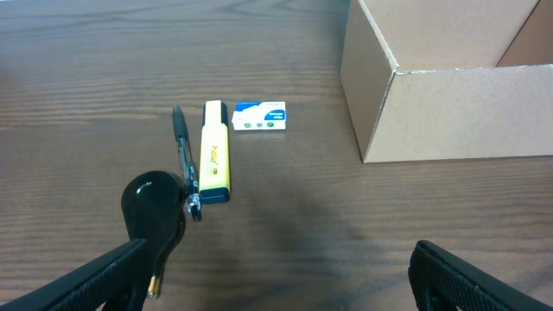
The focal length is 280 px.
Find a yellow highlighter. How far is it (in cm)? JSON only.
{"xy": [213, 155], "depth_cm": 24.9}
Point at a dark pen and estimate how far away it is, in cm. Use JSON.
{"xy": [193, 204], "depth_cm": 22.5}
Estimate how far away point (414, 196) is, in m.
0.236
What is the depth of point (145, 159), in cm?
26.9
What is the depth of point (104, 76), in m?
0.354
